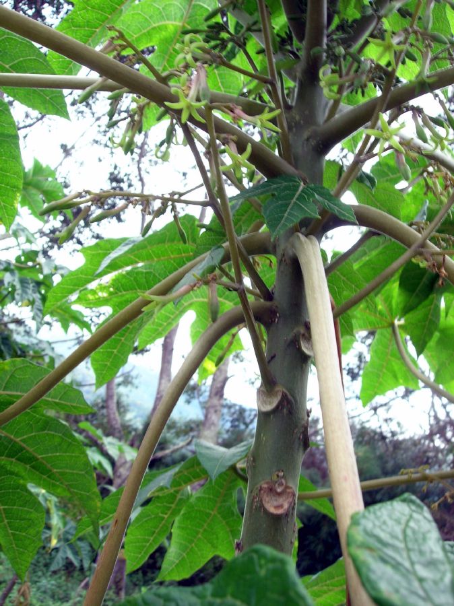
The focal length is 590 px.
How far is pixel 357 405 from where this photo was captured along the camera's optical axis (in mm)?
6930

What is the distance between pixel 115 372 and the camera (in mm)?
880

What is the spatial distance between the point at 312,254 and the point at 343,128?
0.68ft

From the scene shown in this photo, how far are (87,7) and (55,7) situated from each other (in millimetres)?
4213

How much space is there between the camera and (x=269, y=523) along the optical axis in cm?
49

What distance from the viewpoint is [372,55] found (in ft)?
3.11

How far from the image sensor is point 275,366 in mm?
565

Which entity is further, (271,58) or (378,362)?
(378,362)

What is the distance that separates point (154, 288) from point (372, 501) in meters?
4.60

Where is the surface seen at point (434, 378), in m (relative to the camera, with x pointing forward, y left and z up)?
(1.09, -0.39, -0.14)

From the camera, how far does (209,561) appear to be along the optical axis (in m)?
5.38

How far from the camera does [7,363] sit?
30.5 inches

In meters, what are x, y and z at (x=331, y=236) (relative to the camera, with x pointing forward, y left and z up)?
(6.47, -1.15, 0.73)

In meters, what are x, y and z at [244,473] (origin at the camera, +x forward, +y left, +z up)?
(0.85, -0.03, -0.24)

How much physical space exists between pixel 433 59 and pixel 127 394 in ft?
28.1

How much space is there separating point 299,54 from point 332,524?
474 centimetres

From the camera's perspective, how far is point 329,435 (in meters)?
0.34

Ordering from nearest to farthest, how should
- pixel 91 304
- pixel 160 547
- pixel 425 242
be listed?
pixel 425 242 < pixel 91 304 < pixel 160 547

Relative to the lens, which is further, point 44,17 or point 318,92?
point 44,17

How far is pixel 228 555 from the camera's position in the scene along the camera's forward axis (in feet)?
3.11

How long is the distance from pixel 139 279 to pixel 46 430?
0.87 feet

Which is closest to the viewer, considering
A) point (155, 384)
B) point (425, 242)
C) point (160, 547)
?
point (425, 242)

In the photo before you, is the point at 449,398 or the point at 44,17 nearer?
the point at 449,398
